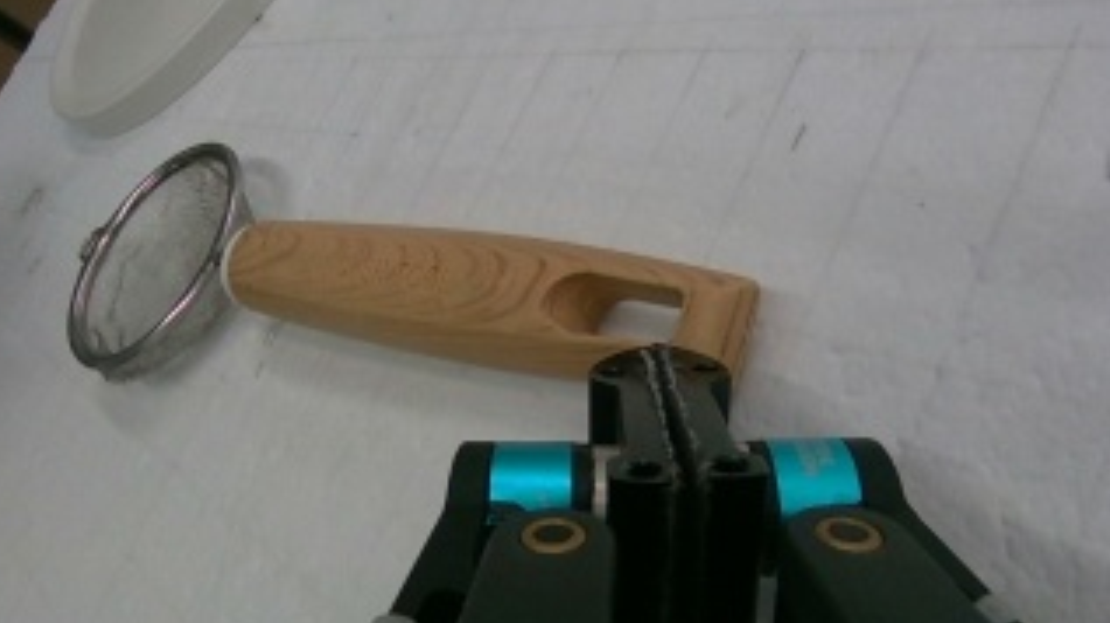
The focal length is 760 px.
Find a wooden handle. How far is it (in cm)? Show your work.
Position in the image: (488, 299)
Opposite edges: (480, 361), (498, 236)
Size in pixels = sqrt((498 - 480)**2 + (361 - 236)**2) = 126 px
Actual size ~ 2.1 cm
Distance = focal length * actual size / size in pixels = 760 * 2.1 / 126 = 12.7 cm
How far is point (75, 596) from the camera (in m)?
0.188
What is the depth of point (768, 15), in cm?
13.0
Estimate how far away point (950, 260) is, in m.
0.097
